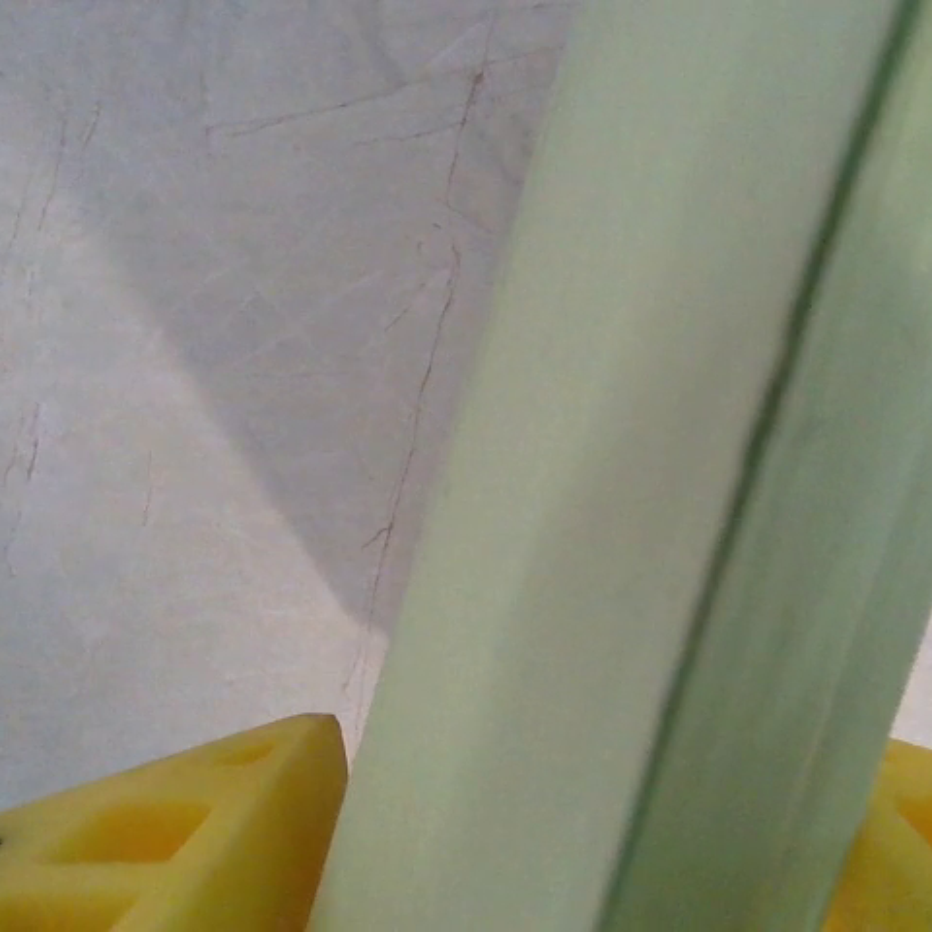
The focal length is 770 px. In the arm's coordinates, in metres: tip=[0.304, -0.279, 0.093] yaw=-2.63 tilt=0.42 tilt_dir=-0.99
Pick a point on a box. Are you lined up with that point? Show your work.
Box: pixel (711, 484)
Going straight down, the gripper lands at: (550, 757)
Gap right in the image ≈ 0.012 m
Gap up in the image ≈ 0.036 m
Image right, in the arm's axes = (cos(yaw), sin(yaw)) = (cos(-2.63), sin(-2.63)) = (-0.872, -0.490)
Image up, in the arm's axes = (-sin(yaw), cos(yaw)) = (0.490, -0.872)
Move = gap right × image right + gap up × image up = 0.012 × (-0.872, -0.490) + 0.036 × (0.490, -0.872) = (0.007, -0.037) m
New position = tip + move = (0.304, -0.279) + (0.007, -0.037) = (0.311, -0.316) m
Length of the move = √(0.007² + (-0.037)²) = 0.038 m
Lined up (within 0.02 m)? 0.038 ≥ 0.02, so no
